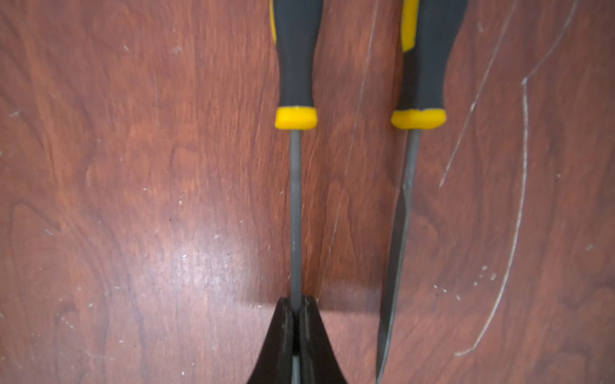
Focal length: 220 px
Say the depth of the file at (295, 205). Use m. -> 0.080 m from the camera.
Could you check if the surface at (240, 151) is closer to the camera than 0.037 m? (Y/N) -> N
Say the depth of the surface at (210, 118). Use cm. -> It's 8.2 cm away.
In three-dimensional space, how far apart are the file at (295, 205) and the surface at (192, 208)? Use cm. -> Around 4.4 cm, point to point.
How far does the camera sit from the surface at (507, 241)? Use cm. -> The depth is 9.0 cm.
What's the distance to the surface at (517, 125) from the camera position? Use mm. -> Depth: 79 mm.
